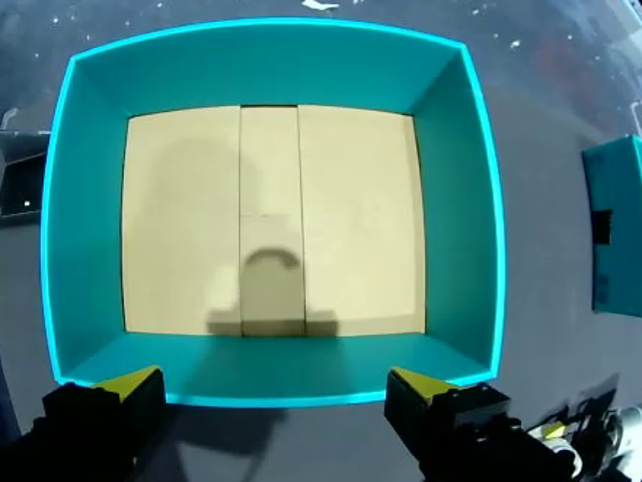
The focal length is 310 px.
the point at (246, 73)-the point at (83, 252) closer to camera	the point at (83, 252)
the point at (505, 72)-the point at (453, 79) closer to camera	the point at (453, 79)
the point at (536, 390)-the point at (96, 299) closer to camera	the point at (96, 299)
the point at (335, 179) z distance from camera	341 mm
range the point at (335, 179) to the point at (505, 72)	379 mm
